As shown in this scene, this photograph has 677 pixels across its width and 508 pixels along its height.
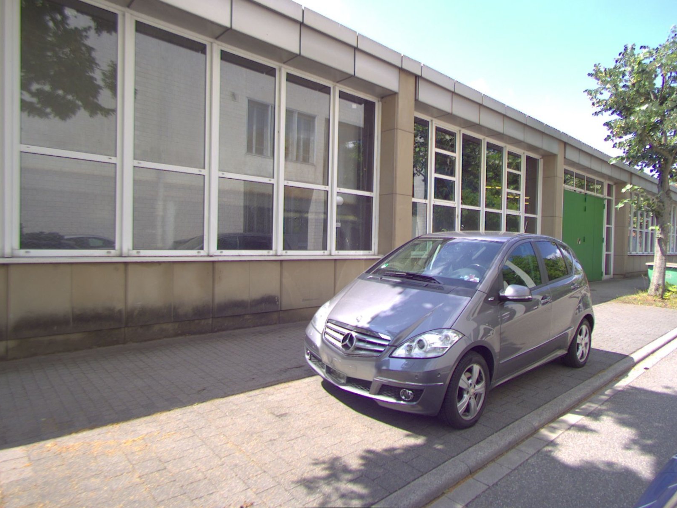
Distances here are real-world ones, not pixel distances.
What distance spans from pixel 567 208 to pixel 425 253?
12.9 meters

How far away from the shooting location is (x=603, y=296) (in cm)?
1151

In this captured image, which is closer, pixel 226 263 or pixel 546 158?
pixel 226 263

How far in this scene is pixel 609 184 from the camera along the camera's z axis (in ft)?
61.5

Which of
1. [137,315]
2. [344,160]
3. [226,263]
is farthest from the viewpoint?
[344,160]

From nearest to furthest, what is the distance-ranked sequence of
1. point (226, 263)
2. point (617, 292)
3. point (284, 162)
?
point (226, 263) < point (284, 162) < point (617, 292)

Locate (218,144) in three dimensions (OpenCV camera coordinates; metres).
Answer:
(-1.81, -1.58, 6.36)

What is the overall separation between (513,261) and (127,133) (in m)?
5.05

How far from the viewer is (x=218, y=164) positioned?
6342 millimetres

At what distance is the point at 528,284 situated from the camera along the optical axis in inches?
148

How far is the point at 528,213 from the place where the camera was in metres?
13.1

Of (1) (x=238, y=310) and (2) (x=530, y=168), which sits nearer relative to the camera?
(1) (x=238, y=310)

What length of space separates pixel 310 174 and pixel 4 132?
4.54 metres

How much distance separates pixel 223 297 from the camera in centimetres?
634

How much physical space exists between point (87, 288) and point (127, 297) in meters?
0.47

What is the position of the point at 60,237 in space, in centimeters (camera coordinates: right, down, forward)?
(-333, -19, 511)

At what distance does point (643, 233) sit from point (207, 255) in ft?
77.5

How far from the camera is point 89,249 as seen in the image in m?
5.32

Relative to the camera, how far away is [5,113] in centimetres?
470

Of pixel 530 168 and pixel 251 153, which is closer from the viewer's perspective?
pixel 251 153

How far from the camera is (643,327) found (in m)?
7.44

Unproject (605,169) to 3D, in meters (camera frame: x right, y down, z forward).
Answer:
(10.34, -3.16, 15.97)

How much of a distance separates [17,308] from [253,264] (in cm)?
294
